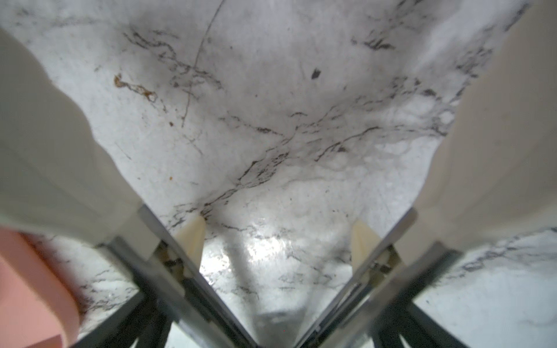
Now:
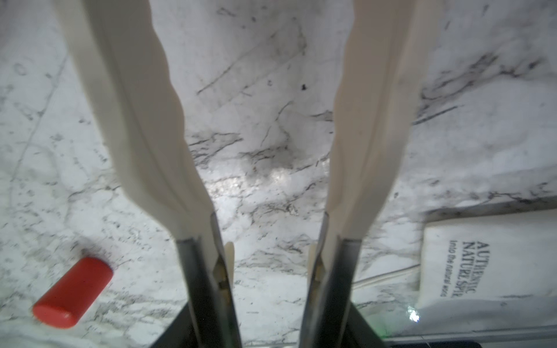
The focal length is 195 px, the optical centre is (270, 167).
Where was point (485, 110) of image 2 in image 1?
out of view
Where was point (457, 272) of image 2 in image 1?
out of view
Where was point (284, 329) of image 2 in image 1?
out of view
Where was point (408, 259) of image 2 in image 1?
out of view
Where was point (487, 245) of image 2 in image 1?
out of view
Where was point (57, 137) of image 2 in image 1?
out of view
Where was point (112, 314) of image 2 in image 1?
out of view
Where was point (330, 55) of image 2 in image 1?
out of view
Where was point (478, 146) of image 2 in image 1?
out of view
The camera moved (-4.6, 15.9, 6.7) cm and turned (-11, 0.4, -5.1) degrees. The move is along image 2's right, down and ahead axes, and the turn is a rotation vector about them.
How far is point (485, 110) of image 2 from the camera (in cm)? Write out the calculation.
In image 1: out of view, so can't triangulate
Estimated depth ≈ 9.6 cm
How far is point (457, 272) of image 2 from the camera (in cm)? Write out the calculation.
In image 1: out of view, so can't triangulate
Estimated depth ≈ 12.2 cm
